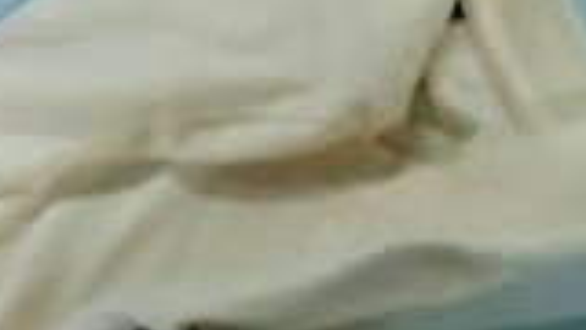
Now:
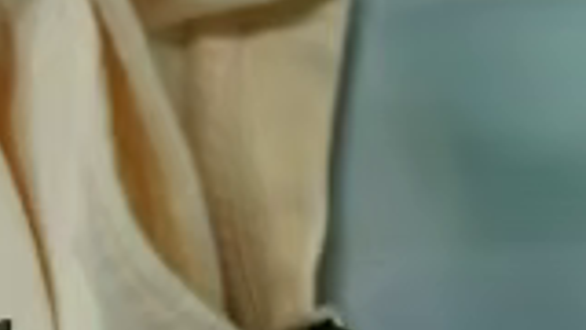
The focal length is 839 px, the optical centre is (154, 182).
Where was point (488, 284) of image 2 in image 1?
out of view
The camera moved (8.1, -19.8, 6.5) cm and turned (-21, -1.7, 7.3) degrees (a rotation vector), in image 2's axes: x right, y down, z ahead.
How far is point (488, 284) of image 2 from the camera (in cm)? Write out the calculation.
In image 1: out of view, so can't triangulate
Estimated depth ~ 13.7 cm
